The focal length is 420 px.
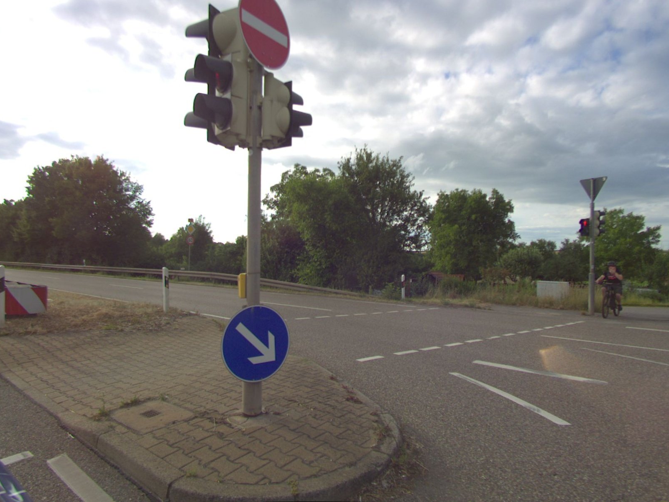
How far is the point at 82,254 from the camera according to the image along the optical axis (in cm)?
4316

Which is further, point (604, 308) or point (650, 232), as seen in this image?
point (650, 232)

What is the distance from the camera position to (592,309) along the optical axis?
1376 centimetres

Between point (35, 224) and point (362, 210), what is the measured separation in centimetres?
4613

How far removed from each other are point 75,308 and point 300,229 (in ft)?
53.5

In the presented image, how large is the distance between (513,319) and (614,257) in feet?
176

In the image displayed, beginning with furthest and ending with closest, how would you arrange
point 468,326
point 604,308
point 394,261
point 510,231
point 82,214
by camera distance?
point 510,231 > point 82,214 > point 394,261 > point 604,308 > point 468,326

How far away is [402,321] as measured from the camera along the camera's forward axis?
1087cm

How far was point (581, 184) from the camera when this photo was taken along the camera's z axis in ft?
46.6

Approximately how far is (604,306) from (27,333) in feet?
49.1

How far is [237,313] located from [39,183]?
45.7 m

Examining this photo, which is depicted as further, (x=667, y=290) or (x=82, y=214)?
(x=82, y=214)

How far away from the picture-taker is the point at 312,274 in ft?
74.3

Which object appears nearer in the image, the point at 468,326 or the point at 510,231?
the point at 468,326

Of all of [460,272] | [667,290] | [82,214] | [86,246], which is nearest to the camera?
[667,290]

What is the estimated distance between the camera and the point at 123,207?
4375 cm

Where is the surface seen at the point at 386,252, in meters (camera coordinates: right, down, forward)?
(2.57, 0.08, 20.74)

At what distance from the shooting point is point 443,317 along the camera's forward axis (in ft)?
41.1

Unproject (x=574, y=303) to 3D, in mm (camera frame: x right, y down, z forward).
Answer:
(8533, 1797, 15320)

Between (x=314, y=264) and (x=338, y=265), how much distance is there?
183 centimetres

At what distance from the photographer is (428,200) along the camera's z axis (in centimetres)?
2011

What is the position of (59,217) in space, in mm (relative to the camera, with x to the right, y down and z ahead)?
(-31966, -3791, 46969)

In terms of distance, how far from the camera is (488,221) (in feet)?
175
